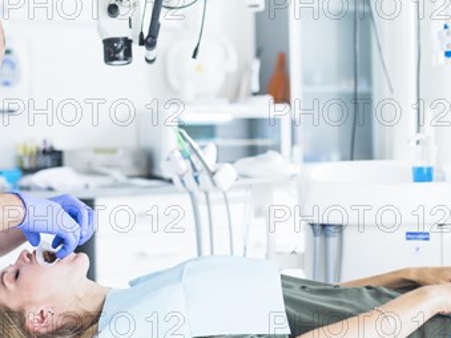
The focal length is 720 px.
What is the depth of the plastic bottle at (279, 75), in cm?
315.4
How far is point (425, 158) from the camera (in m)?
1.737
